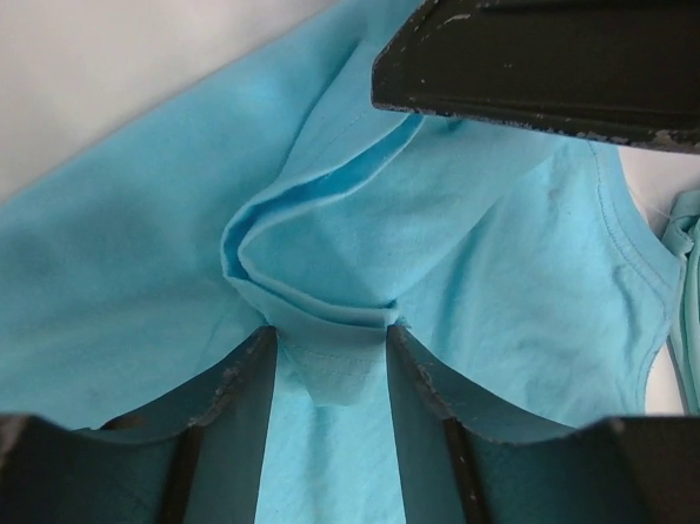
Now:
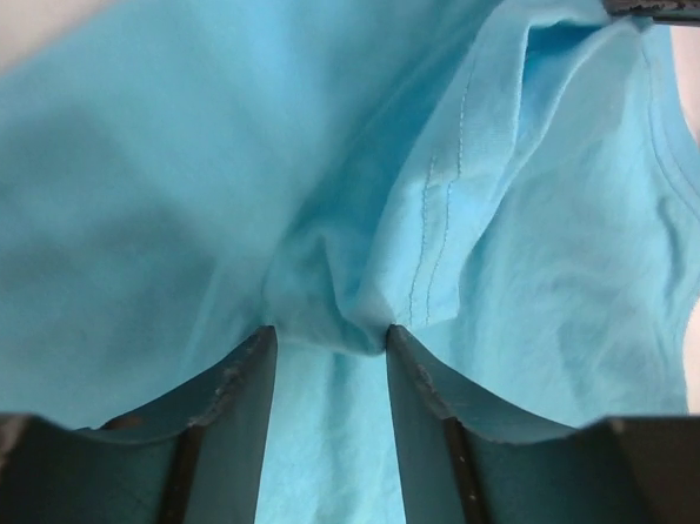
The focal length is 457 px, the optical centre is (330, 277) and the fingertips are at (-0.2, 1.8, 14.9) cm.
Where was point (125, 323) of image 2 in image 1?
[131, 383]
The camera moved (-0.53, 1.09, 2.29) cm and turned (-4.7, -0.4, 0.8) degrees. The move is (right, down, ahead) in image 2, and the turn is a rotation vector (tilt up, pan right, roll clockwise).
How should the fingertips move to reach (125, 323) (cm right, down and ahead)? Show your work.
Match in image 1: (131, 383)
Lens distortion: small
Without the rotation = (131, 383) rotated by (4.7, 0.4, -0.8) degrees = (139, 347)
Parallax in y = 347 − 323 = 24 px
Pixels from centre = 347 − 277 = 70 px
Depth = (focal length × move down − pixels from centre × move ahead) ÷ parallax = (457 × 1.09 − 70 × 2.29) ÷ 24 = (498.13 − 160.3) ÷ 24 = 337.83 ÷ 24 = 14.1 cm
Right of the camera = (x − centre x) × depth ÷ focal length = (125 − 330) × 14.1 ÷ 457 = -6.3 cm
Down from the camera = (y − centre y) × depth ÷ focal length = (323 − 277) × 14.1 ÷ 457 = 1.4 cm
Offset = (right, down, depth) − fingertips = (-6.3, 1.4, 14.1) − (-0.2, 1.8, 14.9) = (-6.1, -0.4, -0.8) cm
Between the fingers? no
